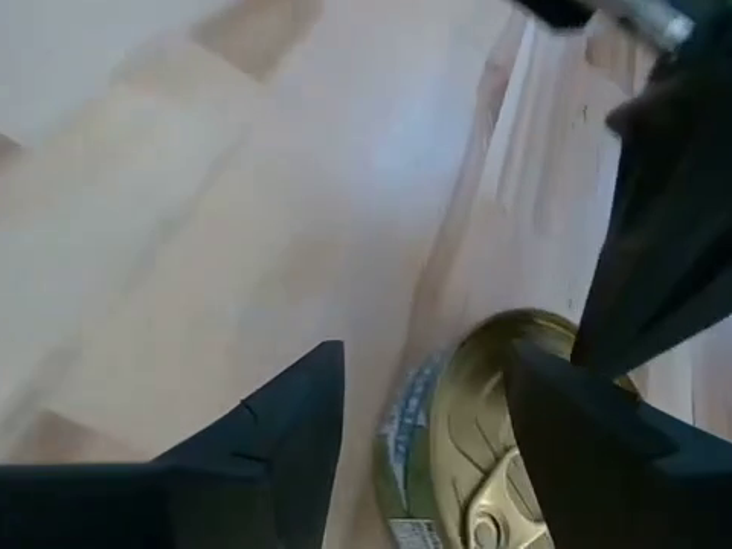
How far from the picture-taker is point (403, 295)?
174 mm

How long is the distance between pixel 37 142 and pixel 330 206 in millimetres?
88

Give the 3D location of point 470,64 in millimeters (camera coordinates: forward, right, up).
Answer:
(252, 54, 108)

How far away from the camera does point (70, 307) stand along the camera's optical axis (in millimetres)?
128

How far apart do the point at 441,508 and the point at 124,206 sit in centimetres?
11.9

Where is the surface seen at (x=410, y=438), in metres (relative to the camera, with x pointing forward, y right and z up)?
(0.128, 0.012, -0.043)

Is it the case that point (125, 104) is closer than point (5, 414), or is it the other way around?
point (5, 414)

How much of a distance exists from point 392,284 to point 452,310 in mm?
25

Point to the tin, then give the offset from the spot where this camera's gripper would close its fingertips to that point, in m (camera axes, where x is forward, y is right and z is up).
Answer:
(490,444), offset (0.018, 0.017, -0.026)

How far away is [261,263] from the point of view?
0.156 m

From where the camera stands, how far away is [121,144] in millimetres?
152

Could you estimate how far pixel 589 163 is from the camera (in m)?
0.261

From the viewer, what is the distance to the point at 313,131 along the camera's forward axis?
0.187m

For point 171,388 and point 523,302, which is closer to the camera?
point 171,388

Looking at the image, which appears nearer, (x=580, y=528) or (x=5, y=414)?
(x=580, y=528)

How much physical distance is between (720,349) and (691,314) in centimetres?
15.6

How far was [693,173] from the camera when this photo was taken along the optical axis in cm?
11.5

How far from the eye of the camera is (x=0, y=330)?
12.0 cm
